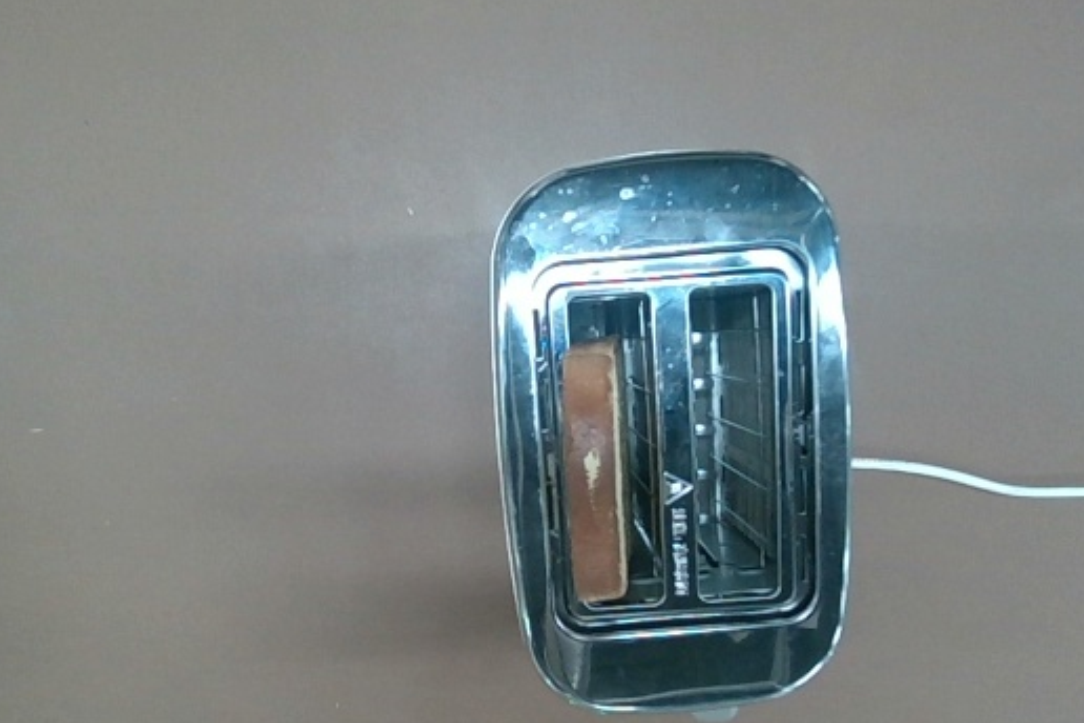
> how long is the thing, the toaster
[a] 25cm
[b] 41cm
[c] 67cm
[a] 25cm
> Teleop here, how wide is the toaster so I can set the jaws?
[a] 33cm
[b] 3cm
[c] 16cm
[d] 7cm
[c] 16cm
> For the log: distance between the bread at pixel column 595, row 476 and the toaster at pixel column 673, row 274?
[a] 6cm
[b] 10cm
[b] 10cm
